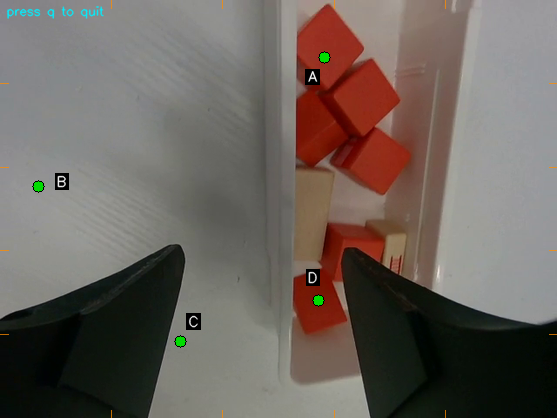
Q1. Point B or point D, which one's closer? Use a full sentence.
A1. Of point D and point B, the one in front from the camera's view is point B.

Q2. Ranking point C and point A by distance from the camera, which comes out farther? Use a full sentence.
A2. Of the pair point C and point A, the one farther out is point C.

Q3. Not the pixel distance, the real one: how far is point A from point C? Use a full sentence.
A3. Point A and point C sit about 21.1cm from each other.

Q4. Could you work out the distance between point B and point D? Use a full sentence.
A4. The straight-line distance between point B and point D is 19.0cm.

